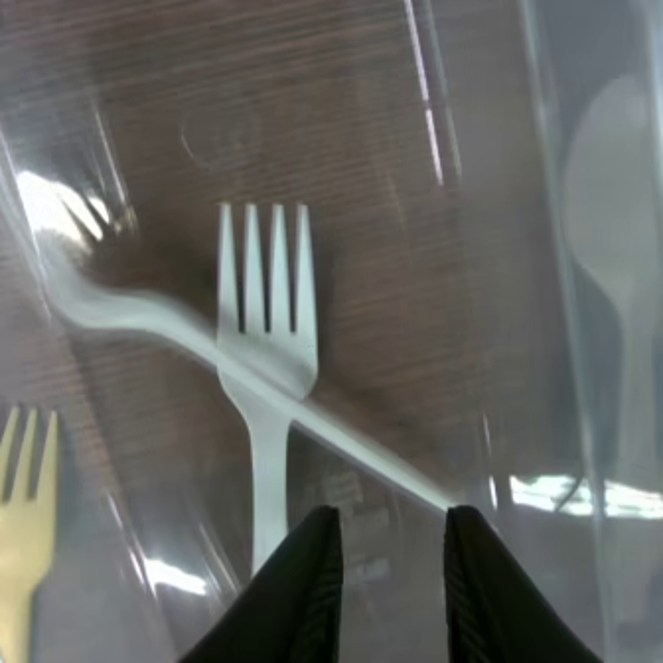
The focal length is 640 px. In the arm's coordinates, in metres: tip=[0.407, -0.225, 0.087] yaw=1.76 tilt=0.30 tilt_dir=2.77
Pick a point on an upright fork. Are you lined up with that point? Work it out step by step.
Upright fork: at (265, 318)
Where the gripper would land: (343, 360)
Gap right in the image ≈ -0.022 m
Gap up in the image ≈ 0.012 m
Image right, in the arm's axes = (cos(yaw), sin(yaw)) = (cos(1.76), sin(1.76)) = (-0.188, 0.982)
Image up, in the arm's axes = (-sin(yaw), cos(yaw)) = (-0.982, -0.188)
Move = gap right × image right + gap up × image up = -0.022 × (-0.188, 0.982) + 0.012 × (-0.982, -0.188) = (-0.008, -0.024) m
New position = tip + move = (0.407, -0.225) + (-0.008, -0.024) = (0.399, -0.249) m
Length of the move = √((-0.008)² + (-0.024)²) = 0.025 m
Lined up (within 0.02 m)? 0.025 ≥ 0.02, so no
